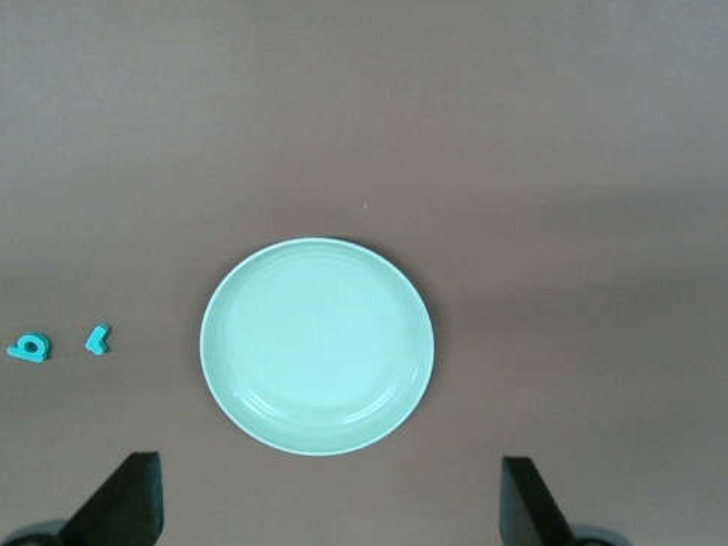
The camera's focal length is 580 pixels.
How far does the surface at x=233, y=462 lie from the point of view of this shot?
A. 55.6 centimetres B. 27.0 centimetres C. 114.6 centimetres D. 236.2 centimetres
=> A
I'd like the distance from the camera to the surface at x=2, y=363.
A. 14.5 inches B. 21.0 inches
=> B
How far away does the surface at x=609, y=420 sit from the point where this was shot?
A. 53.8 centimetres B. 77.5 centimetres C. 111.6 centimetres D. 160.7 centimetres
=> A
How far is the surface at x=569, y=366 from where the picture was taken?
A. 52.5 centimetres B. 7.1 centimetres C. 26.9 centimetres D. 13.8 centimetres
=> A
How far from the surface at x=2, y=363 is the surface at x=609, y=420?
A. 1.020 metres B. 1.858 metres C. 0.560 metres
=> C
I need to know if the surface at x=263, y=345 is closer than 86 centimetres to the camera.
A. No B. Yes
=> B
